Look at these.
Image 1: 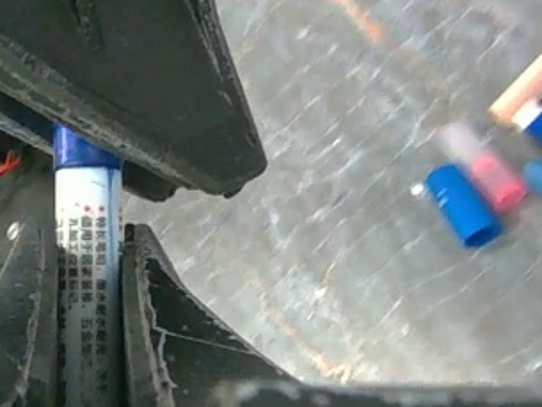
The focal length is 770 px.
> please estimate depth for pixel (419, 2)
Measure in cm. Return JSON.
{"answer_cm": 35.1}
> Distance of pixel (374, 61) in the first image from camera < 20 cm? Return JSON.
{"answer": false}
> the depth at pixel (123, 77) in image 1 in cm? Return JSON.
{"answer_cm": 11.5}
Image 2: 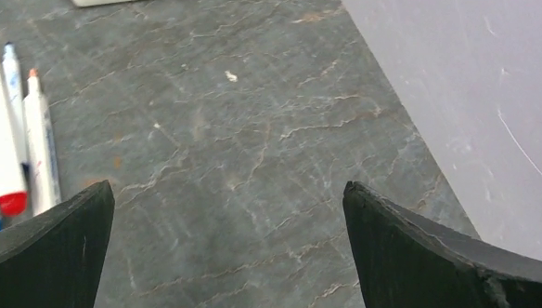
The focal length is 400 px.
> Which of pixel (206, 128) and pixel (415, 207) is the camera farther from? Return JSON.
{"answer": "pixel (415, 207)"}
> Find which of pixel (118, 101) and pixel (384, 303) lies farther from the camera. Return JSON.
{"answer": "pixel (118, 101)"}
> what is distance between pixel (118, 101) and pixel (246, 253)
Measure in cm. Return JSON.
{"answer_cm": 12.0}
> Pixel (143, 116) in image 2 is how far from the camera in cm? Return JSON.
{"answer_cm": 24.2}
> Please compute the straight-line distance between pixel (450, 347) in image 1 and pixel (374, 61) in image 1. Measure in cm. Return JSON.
{"answer_cm": 12.8}
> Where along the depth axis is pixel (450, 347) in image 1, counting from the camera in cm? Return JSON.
{"answer_cm": 29.6}
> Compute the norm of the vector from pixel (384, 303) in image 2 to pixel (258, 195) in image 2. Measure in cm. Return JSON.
{"answer_cm": 14.4}
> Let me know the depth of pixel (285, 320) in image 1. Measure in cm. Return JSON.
{"answer_cm": 32.9}
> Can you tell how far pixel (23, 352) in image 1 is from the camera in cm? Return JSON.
{"answer_cm": 8.2}
